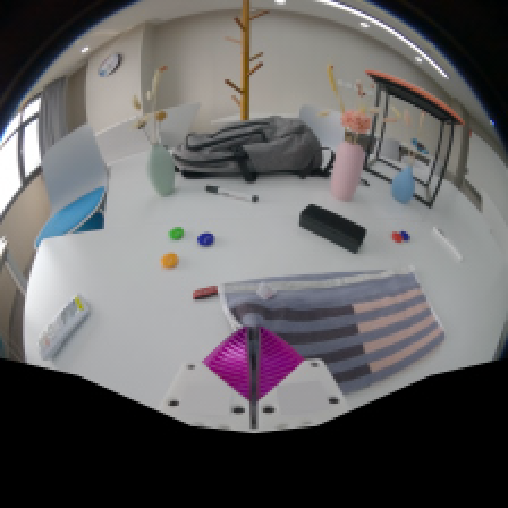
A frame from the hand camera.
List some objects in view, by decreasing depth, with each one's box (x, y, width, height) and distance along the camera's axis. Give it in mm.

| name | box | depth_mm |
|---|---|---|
| blue and white chair | [299, 104, 46, 62] | 1212 |
| gray backpack | [172, 116, 161, 65] | 489 |
| blue vase | [392, 166, 23, 38] | 469 |
| green vase | [147, 143, 28, 52] | 423 |
| pink vase | [331, 141, 34, 61] | 400 |
| black rectangular case | [299, 204, 68, 50] | 357 |
| green round button | [170, 227, 14, 13] | 353 |
| blue round button | [197, 234, 18, 13] | 342 |
| orange round button | [161, 252, 18, 16] | 305 |
| striped cloth | [218, 268, 226, 124] | 222 |

